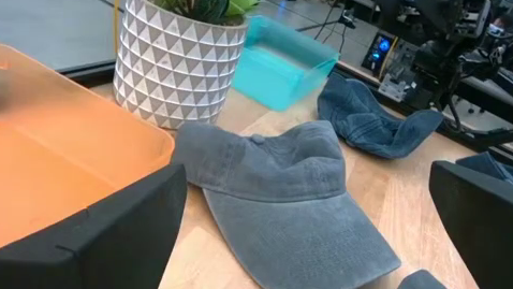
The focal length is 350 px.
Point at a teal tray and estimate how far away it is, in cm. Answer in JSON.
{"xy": [263, 77], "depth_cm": 50.6}
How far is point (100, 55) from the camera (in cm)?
230.9
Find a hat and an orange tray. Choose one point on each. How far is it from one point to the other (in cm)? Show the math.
Hat: at (310, 248), depth ≈ 26.0 cm
Orange tray: at (37, 147), depth ≈ 28.6 cm
Offset across the image ≈ 23.6 cm
Depth offset = 28.6 - 26.0 = 2.6 cm
Distance = sqrt(offset across the image^2 + depth offset^2) = sqrt(23.6^2 + 2.6^2) = 23.7 cm
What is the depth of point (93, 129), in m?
0.27
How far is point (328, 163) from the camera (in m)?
0.32
